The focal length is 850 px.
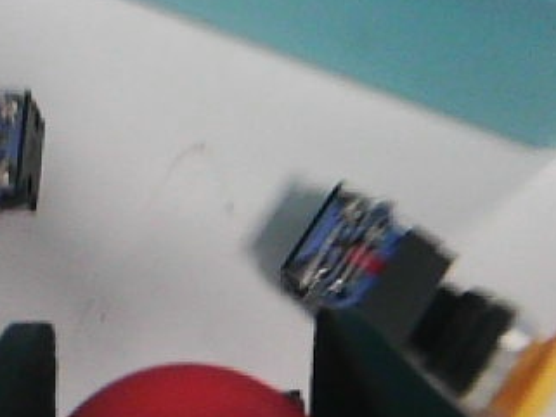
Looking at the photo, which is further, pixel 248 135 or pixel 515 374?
pixel 248 135

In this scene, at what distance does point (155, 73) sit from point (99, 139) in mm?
30

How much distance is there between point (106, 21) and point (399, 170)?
115 mm

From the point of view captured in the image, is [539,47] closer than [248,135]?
Yes

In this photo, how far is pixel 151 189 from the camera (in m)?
0.281

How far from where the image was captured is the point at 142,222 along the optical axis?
0.915ft

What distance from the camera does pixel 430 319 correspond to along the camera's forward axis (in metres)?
0.247

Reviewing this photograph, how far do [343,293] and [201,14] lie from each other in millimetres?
106

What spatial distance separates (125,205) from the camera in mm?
280

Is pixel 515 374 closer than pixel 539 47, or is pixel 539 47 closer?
pixel 539 47

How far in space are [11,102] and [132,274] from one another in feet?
0.220

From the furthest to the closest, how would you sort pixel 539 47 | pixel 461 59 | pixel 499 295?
pixel 499 295 → pixel 461 59 → pixel 539 47

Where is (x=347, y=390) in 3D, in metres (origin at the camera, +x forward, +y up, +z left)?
(0.092, -0.018, -0.007)

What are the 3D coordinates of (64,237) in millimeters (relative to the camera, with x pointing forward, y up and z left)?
(278, -10, 70)

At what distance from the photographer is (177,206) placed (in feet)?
0.919

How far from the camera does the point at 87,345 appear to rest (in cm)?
27.1

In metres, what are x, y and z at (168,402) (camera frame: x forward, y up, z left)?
(0.090, -0.020, 0.011)

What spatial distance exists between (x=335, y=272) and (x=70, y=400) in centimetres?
9.2

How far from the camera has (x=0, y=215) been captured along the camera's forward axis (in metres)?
0.279

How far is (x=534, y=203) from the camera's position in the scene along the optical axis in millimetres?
280

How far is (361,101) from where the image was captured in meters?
0.288

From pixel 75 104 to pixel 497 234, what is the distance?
14.5 cm

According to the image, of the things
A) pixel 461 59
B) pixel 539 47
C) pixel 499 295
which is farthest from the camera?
pixel 499 295
